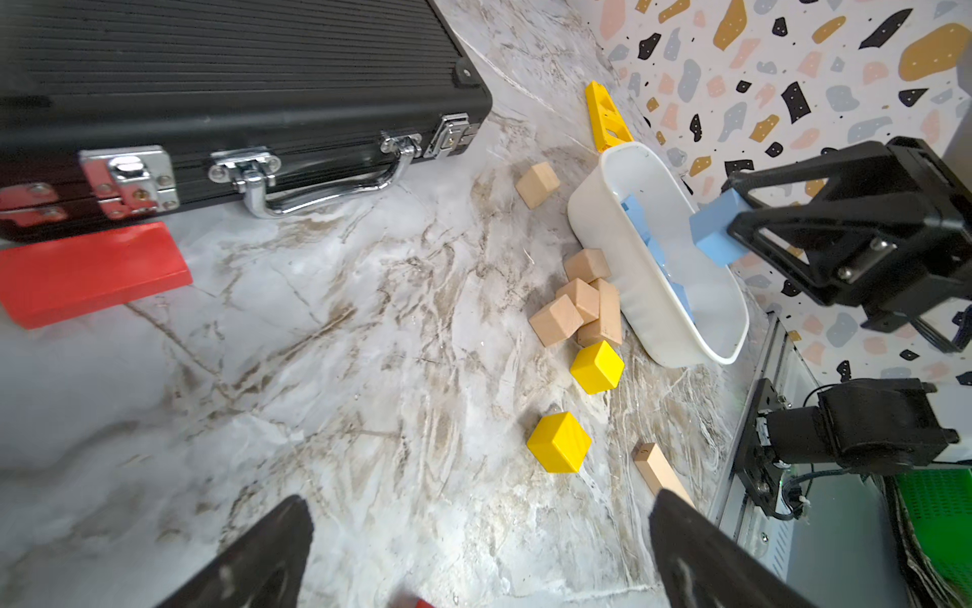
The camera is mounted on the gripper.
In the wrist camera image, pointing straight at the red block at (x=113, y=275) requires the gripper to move up.
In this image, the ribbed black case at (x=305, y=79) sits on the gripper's left.
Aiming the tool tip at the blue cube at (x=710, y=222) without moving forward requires 0.16 m to the right and 0.04 m up.
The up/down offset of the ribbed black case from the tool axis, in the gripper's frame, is 0.11 m up.
